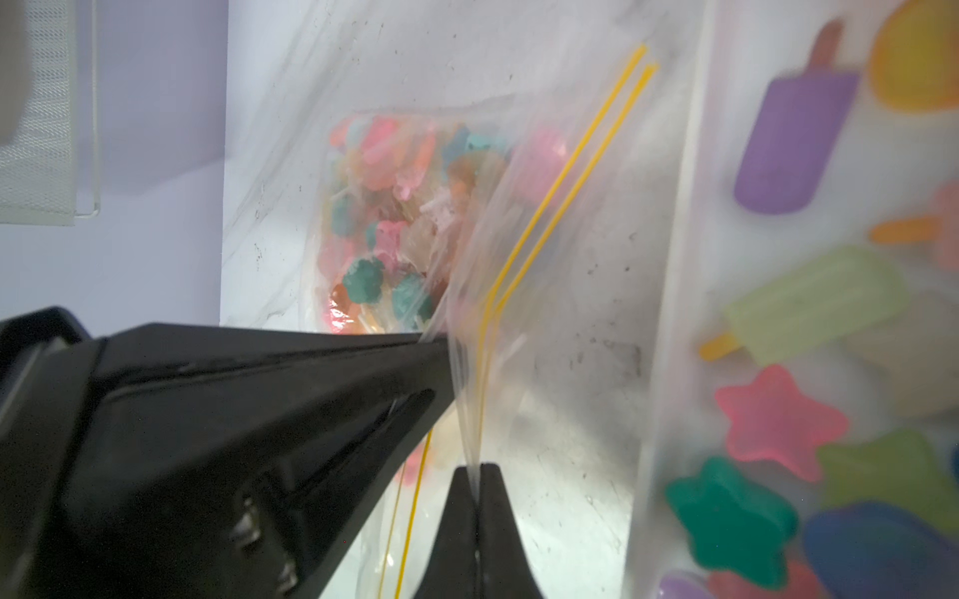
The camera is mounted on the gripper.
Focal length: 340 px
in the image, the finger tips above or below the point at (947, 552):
above
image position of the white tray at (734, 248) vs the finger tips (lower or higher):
higher
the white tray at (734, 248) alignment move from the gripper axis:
right 62 mm and up 60 mm
